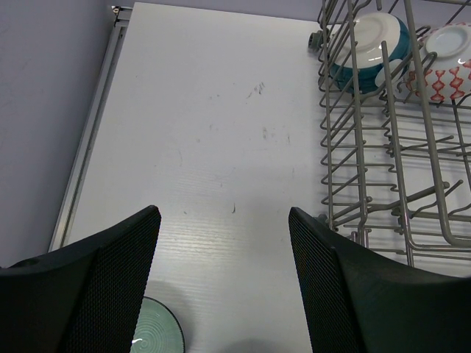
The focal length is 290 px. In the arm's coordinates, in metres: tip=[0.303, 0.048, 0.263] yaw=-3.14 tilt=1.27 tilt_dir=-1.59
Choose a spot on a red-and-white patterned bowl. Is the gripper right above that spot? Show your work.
Red-and-white patterned bowl: pixel (449, 75)
Spot straight below the gripper: (217, 264)
Offset right in the picture ~ 0.309 m
Offset up in the picture ~ 0.247 m
Picture right, in the arm's axes = (cos(yaw), sin(yaw)) = (cos(-3.14), sin(-3.14)) = (-1.000, -0.002)
Picture up, in the arm's axes = (-sin(yaw), cos(yaw)) = (0.002, -1.000)
Move = offset right * picture right + offset up * picture up = 0.309 * (-1.000, -0.002) + 0.247 * (0.002, -1.000) = (-0.309, -0.248) m
Target = tip + move = (0.303, 0.048) + (-0.309, -0.248) = (-0.006, -0.200) m
Distance to move = sqrt((-0.309)**2 + (-0.248)**2) = 0.396 m
Lined up (within 0.02 m)? 0.396 >= 0.02, so no
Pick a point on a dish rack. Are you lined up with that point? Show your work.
Dish rack: pixel (396, 159)
Spot straight below the gripper: (217, 264)
Offset right in the picture ~ 0.140 m
Offset up in the picture ~ 0.064 m
Picture right, in the arm's axes = (cos(yaw), sin(yaw)) = (cos(-3.14), sin(-3.14)) = (-1.000, -0.002)
Picture up, in the arm's axes = (-sin(yaw), cos(yaw)) = (0.002, -1.000)
Move = offset right * picture right + offset up * picture up = 0.140 * (-1.000, -0.002) + 0.064 * (0.002, -1.000) = (-0.140, -0.064) m
Target = tip + move = (0.303, 0.048) + (-0.140, -0.064) = (0.163, -0.016) m
Distance to move = sqrt((-0.140)**2 + (-0.064)**2) = 0.154 m
Lined up (within 0.02 m)? 0.154 >= 0.02, so no
